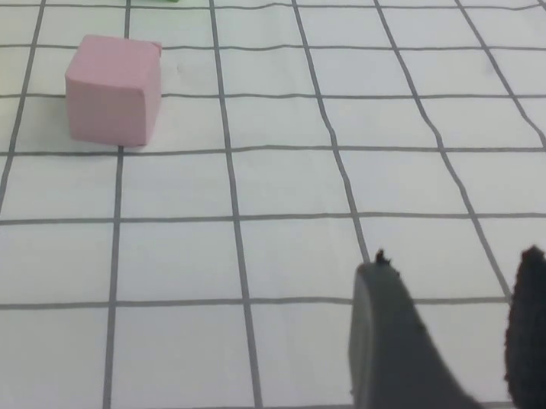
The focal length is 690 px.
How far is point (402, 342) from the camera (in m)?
0.089
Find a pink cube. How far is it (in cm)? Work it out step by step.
Location: (115, 66)
Opposite edges: (107, 143), (118, 38)
Apparent size = √((118 - 107)² + (143 - 38)²) = 106 px
Physical size ≈ 4.6 cm
Depth = focal length · physical size / apparent size = 690 · 4.6 / 106 = 29.9 cm
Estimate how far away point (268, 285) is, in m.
0.253
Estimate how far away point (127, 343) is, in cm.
23.5
